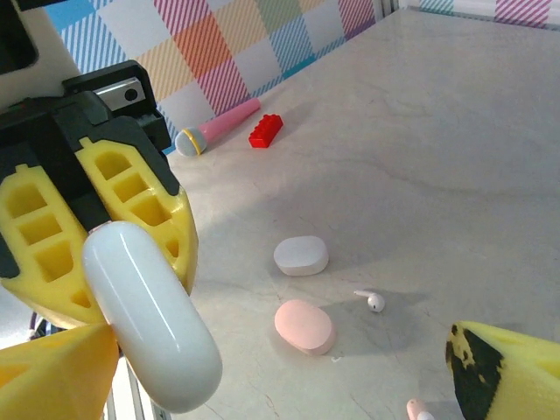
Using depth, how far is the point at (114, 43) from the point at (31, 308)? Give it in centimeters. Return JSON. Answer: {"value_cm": 61.1}
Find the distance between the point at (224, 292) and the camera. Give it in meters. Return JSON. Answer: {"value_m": 0.406}
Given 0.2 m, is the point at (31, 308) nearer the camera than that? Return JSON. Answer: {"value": true}
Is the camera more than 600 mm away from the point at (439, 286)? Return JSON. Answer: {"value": false}
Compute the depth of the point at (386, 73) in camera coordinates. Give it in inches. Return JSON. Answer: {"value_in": 23.1}
